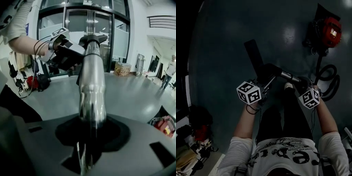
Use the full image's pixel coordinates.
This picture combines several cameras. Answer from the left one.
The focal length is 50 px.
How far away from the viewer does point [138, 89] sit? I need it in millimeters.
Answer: 1136
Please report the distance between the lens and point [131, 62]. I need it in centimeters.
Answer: 176.5
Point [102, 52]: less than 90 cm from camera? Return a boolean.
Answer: False
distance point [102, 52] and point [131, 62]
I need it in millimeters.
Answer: 1477
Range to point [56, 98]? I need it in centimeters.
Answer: 106.7
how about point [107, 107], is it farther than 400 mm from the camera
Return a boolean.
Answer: True
